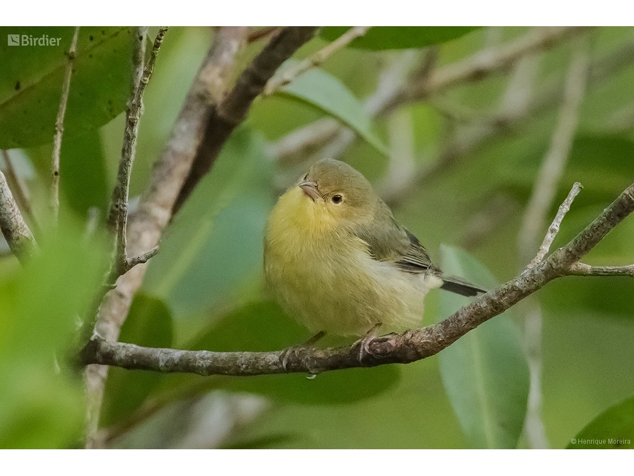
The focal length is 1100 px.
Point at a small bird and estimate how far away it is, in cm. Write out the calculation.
Pixel: (347, 258)
Opposite edges: (277, 202), (421, 317)
Span in pixels = sqrt((421 - 277)^2 + (317 - 202)^2) = 184 px
Actual span ≈ 7.6 cm
Distance from the camera = focal length * actual span / span in pixels = 1100 * 7.6 / 184 = 45.4 cm
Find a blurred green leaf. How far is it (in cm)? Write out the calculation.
Pixel: (281, 336)
Opposite edges: (208, 330), (381, 391)
Span in pixels = sqrt((381 - 208)^2 + (391 - 330)^2) = 183 px
Actual span ≈ 7.6 cm
Distance from the camera = focal length * actual span / span in pixels = 1100 * 7.6 / 183 = 45.7 cm
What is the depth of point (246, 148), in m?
0.52
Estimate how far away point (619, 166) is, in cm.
51.5
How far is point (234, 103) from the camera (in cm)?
46.5
